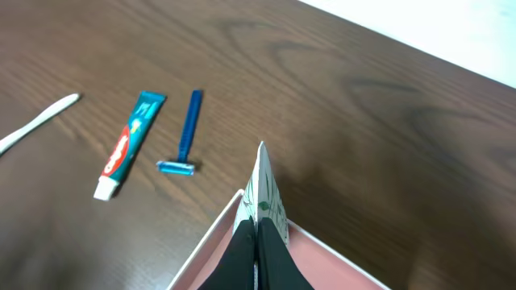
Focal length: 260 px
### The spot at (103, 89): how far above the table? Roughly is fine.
0.00 metres

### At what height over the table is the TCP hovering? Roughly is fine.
0.21 metres

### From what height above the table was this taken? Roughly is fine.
0.31 metres

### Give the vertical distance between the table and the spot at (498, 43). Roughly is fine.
0.05 metres

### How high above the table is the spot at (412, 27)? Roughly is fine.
0.03 metres

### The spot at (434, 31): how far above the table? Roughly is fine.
0.04 metres

